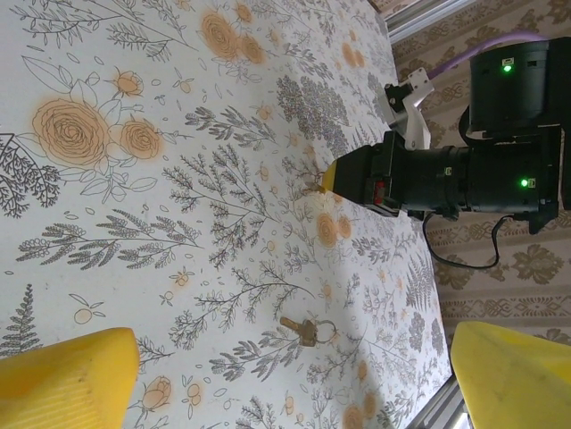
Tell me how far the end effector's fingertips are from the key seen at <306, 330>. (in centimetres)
around 24.6 cm
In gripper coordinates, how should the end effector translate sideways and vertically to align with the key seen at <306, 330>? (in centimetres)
right: 1.4 cm; down: 16.9 cm
